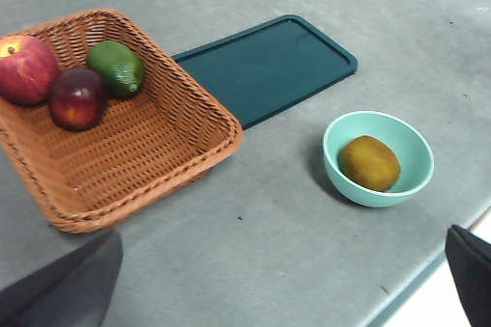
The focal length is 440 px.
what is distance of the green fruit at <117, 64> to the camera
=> 0.499m
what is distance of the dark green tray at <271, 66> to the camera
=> 0.629m
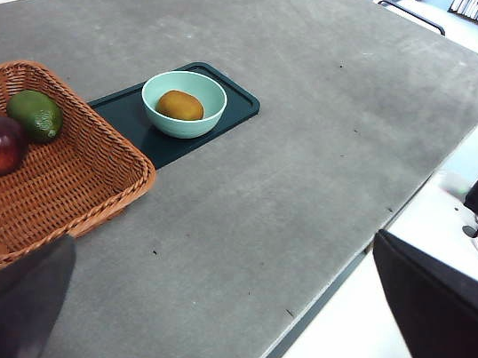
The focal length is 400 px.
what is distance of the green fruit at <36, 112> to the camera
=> 0.496m
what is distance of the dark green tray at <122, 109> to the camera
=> 0.617m
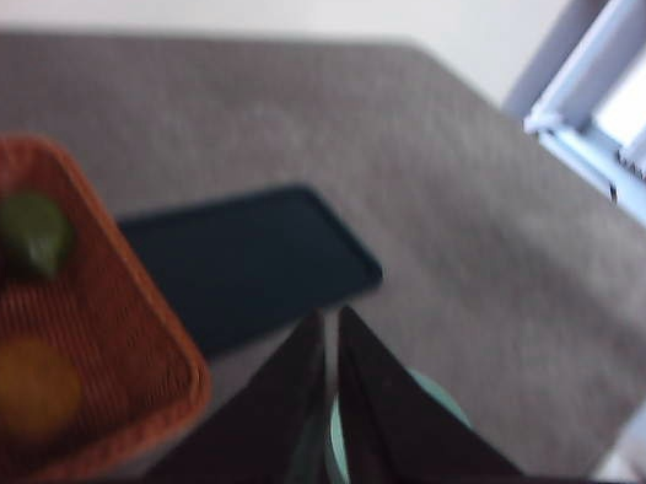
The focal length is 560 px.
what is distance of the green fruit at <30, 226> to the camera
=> 0.410m
